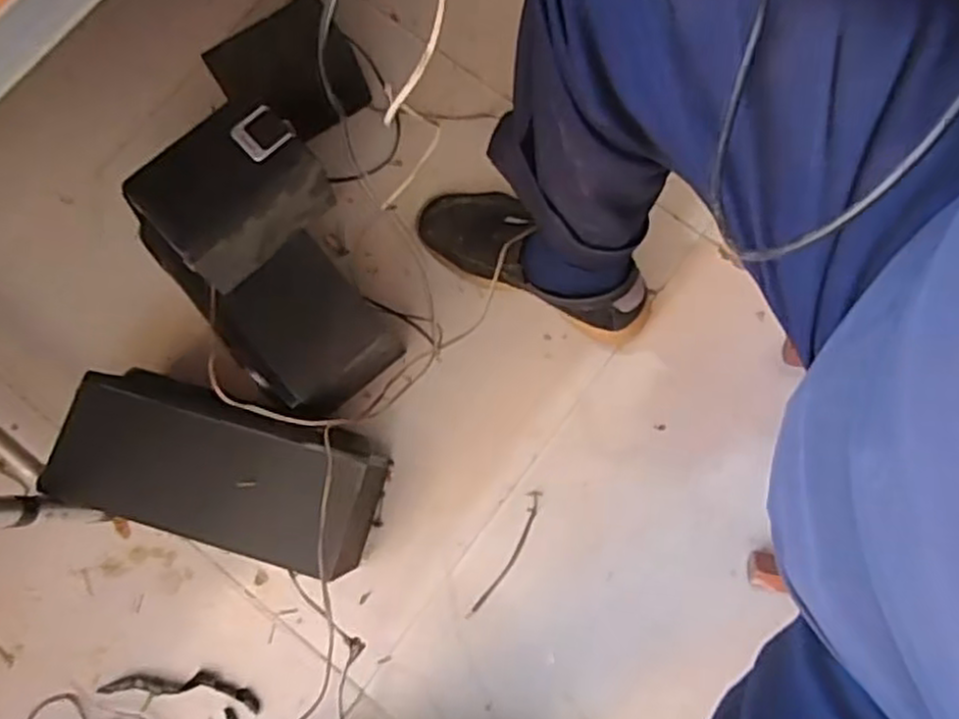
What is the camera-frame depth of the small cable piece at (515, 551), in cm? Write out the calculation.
Edges: (538, 490), (474, 616)
Physical size across the line of sight ≈ 14.5 cm
Apparent size = √((538 - 474)² + (616 - 490)²) = 141 px
Focal length ≈ 730 px
Distance = focal length · physical size / apparent size = 730 · 14.5 / 141 = 75.1 cm
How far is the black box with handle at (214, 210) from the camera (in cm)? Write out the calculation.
Edges: (141, 235), (286, 123)
Physical size across the line of sight ≈ 16.1 cm
Apparent size = √((286 - 141)² + (235 - 123)²) = 183 px
Distance = focal length · physical size / apparent size = 730 · 16.1 / 183 = 64.2 cm
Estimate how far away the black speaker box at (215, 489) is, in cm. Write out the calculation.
Edges: (62, 424), (378, 516)
Physical size across the line of sight ≈ 31.5 cm
Apparent size = √((378 - 62)² + (516 - 424)²) = 329 px
Distance = focal length · physical size / apparent size = 730 · 31.5 / 329 = 69.9 cm
